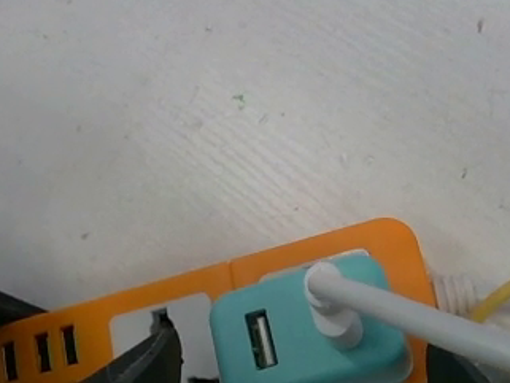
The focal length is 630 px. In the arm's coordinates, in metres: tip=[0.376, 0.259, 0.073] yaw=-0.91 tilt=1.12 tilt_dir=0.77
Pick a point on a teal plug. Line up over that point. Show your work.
Teal plug: pixel (305, 342)
Going straight down, the gripper lands at: (302, 347)
Gap right in the image ≈ 0.005 m
Gap up in the image ≈ 0.000 m
Image right, in the arm's axes = (cos(yaw), sin(yaw)) = (cos(-0.91), sin(-0.91)) = (0.614, -0.790)
Image up, in the arm's axes = (-sin(yaw), cos(yaw)) = (0.790, 0.614)
Move = gap right × image right + gap up × image up = 0.005 × (0.614, -0.790) + 0.000 × (0.790, 0.614) = (0.003, -0.004) m
Goal = tip + move = (0.376, 0.259) + (0.003, -0.004) = (0.379, 0.255) m
Length of the move = √(0.003² + (-0.004)²) = 0.005 m
Already lined up (within 0.02 m)? 0.005 < 0.02, so yes
